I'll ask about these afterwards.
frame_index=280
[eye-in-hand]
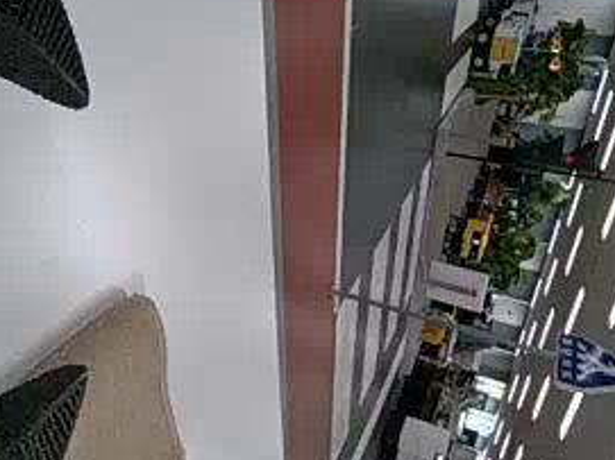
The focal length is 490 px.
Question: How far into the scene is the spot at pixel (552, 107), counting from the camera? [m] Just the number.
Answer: 8.48

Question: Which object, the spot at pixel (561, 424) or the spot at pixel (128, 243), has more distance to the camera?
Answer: spot at pixel (561, 424)

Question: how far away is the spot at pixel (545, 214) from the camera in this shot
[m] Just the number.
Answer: 10.94

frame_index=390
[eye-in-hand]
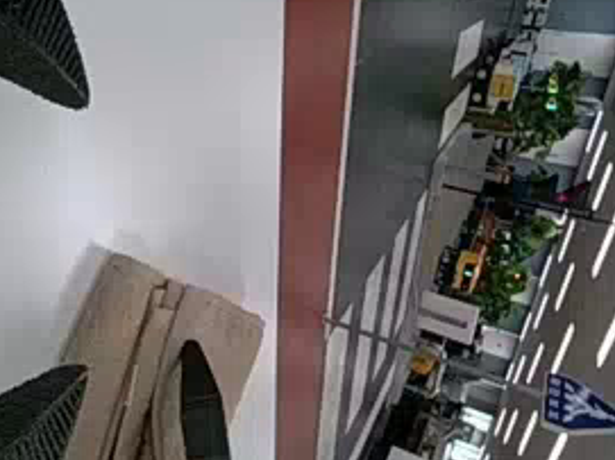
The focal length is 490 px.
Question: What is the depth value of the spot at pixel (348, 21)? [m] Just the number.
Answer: 2.77

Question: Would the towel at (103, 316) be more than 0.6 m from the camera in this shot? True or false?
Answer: false

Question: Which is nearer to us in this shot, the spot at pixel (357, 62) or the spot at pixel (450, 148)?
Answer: spot at pixel (357, 62)

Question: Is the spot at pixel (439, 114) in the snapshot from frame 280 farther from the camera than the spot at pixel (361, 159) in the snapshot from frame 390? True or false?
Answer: true

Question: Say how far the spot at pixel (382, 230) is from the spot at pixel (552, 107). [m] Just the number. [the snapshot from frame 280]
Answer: 5.55

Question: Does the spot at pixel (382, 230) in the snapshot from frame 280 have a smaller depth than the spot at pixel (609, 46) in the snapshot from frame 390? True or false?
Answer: true

